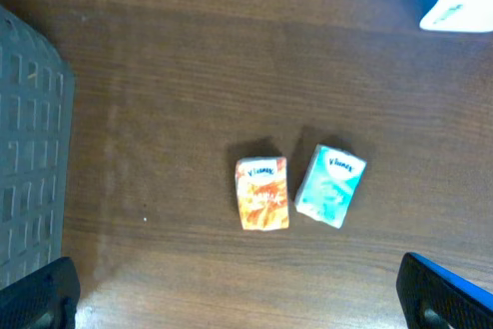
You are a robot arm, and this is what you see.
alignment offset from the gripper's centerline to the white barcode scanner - right by 22.8 cm, up by 7.0 cm
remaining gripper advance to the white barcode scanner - 26.5 cm
